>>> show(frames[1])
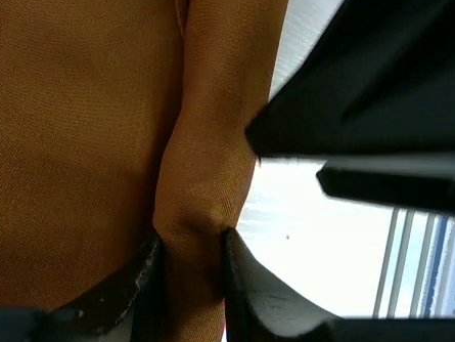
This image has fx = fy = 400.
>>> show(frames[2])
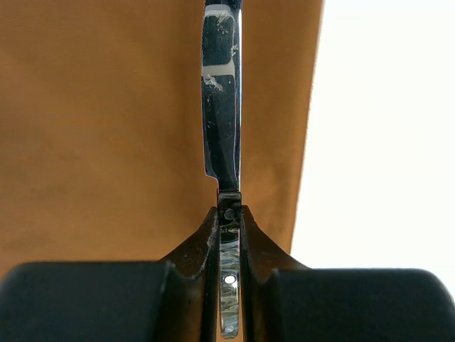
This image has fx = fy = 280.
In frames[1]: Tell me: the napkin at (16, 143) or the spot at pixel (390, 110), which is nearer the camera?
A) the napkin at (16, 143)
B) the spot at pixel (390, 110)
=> B
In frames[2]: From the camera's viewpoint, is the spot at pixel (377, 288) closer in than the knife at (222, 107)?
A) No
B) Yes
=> B
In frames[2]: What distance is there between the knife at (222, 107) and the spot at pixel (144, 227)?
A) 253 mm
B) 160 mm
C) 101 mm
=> C
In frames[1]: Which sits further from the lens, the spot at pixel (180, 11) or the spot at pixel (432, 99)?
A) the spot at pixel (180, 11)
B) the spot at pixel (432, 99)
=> A
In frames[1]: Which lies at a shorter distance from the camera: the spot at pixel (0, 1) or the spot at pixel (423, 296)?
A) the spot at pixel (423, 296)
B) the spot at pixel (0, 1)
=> B
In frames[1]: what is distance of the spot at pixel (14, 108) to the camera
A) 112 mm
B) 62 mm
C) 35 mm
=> A
